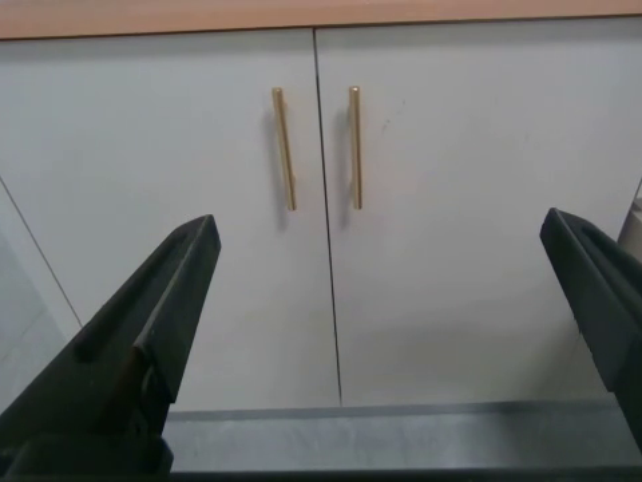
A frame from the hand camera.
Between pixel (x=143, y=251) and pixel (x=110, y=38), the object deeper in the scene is pixel (x=143, y=251).
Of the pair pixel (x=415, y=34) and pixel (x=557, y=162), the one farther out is pixel (x=557, y=162).
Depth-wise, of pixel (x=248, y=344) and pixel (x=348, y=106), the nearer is pixel (x=348, y=106).
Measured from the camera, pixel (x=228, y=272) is 25 inches away.
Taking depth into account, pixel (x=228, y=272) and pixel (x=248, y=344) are 6 inches apart.
